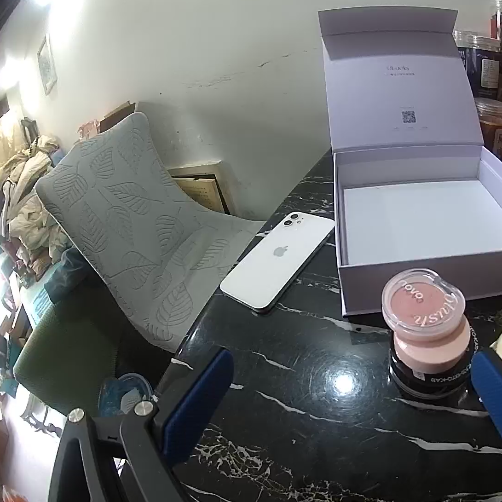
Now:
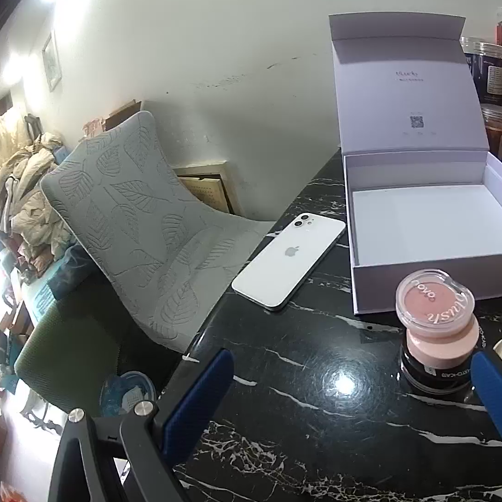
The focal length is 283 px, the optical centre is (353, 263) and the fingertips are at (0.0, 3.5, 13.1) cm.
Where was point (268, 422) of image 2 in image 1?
[254, 426]
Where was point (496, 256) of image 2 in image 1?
[491, 254]
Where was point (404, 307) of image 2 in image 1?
[390, 309]
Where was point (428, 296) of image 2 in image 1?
[415, 297]
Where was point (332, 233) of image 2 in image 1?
[322, 231]
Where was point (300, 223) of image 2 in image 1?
[289, 222]
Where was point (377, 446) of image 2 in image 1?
[364, 452]
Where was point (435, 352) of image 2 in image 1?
[423, 356]
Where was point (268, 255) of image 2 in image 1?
[256, 255]
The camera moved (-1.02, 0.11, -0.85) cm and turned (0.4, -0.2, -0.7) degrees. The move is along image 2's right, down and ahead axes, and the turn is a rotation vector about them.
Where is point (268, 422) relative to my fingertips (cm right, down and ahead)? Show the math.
In image 1: (254, 426)
Lens distortion: too large to triangulate
Depth by eye ≈ 18.9 cm
Right of the camera ≈ -6.7 cm
Down from the camera ≈ 12.4 cm
From the fingertips = (right, down, depth) − fingertips = (-6.7, 12.4, 18.9) − (0.0, 3.5, 13.1) = (-6.7, 8.9, 5.8) cm
Between the fingers? no
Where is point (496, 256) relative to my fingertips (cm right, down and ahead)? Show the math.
In image 1: (491, 254)
Lens distortion: too large to triangulate
Depth by eye ≈ 21.9 cm
Right of the camera ≈ 12.2 cm
Down from the camera ≈ -0.5 cm
From the fingertips = (right, down, depth) − fingertips = (12.2, -0.5, 21.9) − (0.0, 3.5, 13.1) = (12.2, -4.0, 8.8) cm
Between the fingers? no
